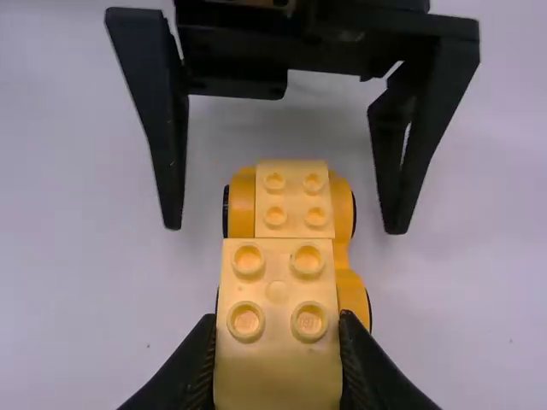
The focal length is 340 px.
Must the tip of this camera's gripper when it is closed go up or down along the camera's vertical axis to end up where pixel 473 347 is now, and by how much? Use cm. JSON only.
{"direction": "down", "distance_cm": 2.9}

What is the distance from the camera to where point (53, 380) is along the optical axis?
136 mm

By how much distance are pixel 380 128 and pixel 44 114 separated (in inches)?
7.87

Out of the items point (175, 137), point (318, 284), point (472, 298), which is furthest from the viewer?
point (472, 298)

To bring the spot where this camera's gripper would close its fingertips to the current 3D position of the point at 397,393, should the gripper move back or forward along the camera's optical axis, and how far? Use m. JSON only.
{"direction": "back", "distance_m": 0.040}

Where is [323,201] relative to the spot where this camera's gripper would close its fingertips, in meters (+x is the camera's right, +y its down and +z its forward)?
(0.019, -0.038, 0.043)

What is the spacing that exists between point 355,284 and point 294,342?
0.169 feet

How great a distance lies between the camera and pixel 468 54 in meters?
0.126

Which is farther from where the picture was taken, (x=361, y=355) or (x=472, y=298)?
(x=472, y=298)

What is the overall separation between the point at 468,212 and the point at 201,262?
0.150 metres

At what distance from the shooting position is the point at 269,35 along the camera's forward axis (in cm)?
13.4

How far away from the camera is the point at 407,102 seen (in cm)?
14.7

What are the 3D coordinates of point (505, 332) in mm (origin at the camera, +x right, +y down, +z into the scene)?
(109, 59, 157)

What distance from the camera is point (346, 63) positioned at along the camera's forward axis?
153 mm

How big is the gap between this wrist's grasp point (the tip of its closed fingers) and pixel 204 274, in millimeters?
75

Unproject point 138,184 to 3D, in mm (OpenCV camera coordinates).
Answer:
(-75, -14, 185)

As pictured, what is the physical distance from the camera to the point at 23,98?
210 millimetres

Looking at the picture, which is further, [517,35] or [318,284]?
[517,35]

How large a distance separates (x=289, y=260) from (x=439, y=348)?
0.103 m

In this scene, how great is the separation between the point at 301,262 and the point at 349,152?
0.414ft

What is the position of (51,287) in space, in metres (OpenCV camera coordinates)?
(-0.104, 0.037, 0.154)

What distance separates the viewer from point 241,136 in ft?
0.674

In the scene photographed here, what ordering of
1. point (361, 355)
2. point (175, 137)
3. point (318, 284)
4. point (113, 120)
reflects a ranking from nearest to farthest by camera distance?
point (361, 355) < point (318, 284) < point (175, 137) < point (113, 120)

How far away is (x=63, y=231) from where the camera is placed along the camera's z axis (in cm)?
16.8

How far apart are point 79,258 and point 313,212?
0.380 feet

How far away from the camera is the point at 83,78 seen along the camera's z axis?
222mm
